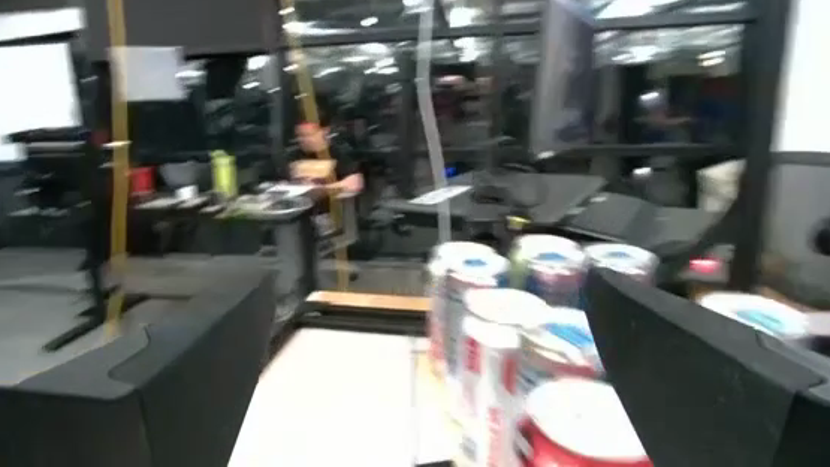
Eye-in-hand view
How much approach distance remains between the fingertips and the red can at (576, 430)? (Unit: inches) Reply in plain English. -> The axial distance from the jaws to the red can at (576, 430) is 2.5 in.
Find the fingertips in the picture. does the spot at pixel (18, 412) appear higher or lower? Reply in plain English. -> In the picture, the spot at pixel (18, 412) appears lower than the fingertips.
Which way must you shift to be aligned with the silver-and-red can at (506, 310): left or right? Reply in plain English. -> In the photo, the silver-and-red can at (506, 310) is found to the right of the gripper.
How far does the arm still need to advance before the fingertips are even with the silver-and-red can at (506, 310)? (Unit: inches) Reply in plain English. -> The forward offset of the silver-and-red can at (506, 310) from the gripper's fingertips along the gripper's axis is 7.3 in.
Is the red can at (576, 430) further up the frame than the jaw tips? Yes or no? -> No.
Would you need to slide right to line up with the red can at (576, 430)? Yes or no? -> Yes
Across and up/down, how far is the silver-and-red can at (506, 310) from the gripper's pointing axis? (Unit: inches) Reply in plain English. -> In gripper coordinates, pointing the fingers straight at the silver-and-red can at (506, 310) calls for a shift of 2.8 in right and 4.9 in down.
